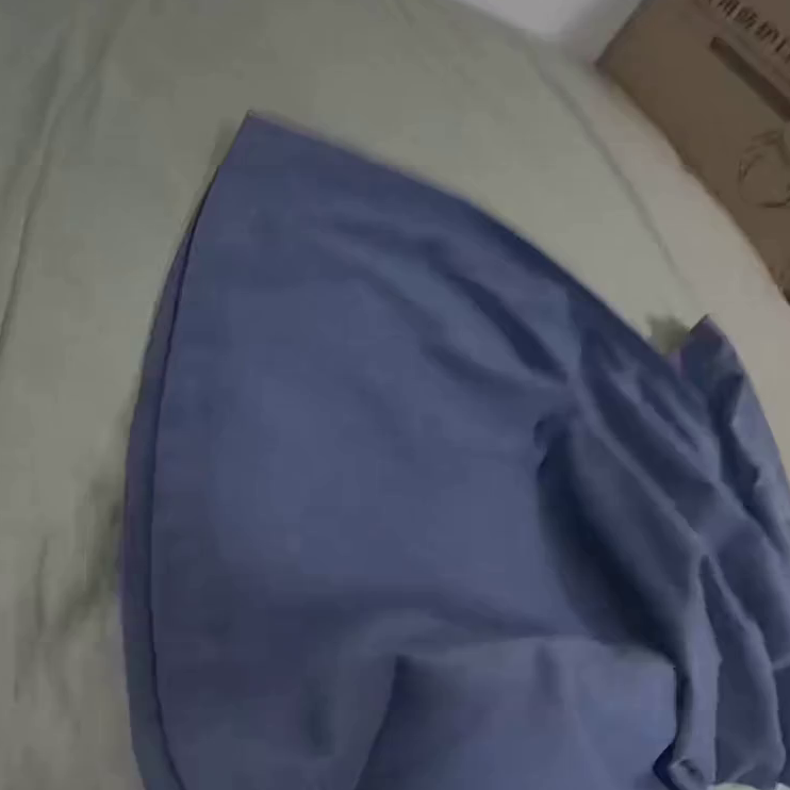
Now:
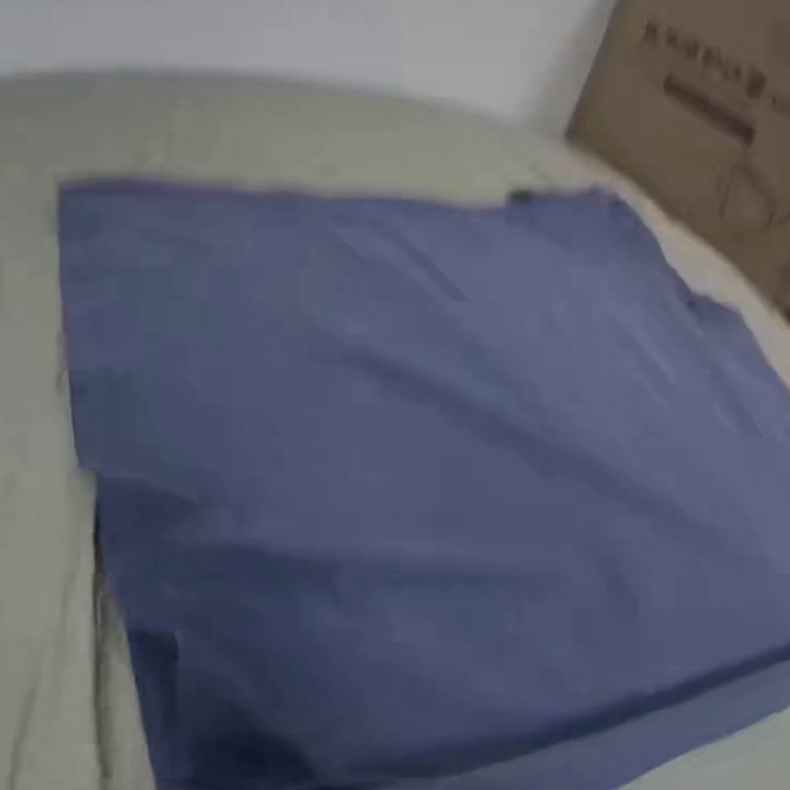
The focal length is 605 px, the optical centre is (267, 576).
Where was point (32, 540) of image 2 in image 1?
out of view
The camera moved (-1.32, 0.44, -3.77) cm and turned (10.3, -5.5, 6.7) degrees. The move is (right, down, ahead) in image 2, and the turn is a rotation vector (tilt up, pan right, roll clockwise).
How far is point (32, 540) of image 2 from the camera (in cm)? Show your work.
Same point in image 1: out of view, so can't triangulate
Depth ~ 23.1 cm
